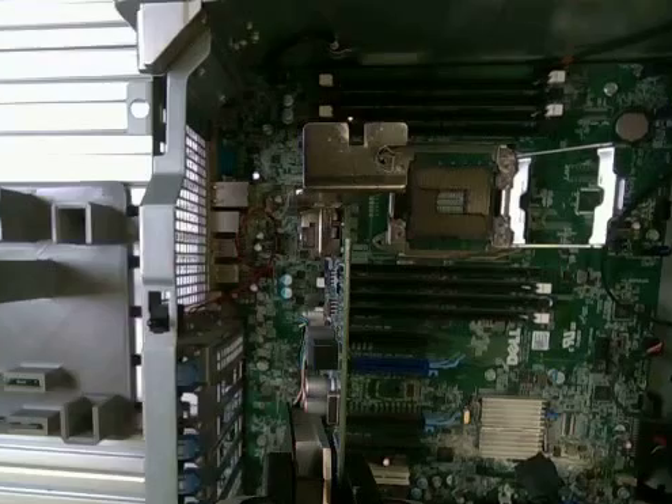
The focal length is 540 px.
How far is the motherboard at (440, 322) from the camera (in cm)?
38.2
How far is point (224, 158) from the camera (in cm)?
37.7
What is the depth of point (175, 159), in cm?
25.5
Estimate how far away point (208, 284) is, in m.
0.362
